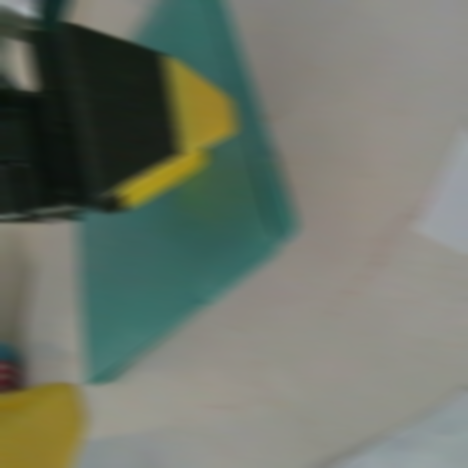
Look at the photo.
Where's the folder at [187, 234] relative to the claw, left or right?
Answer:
left
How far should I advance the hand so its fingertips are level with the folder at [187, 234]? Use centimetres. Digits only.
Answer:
19
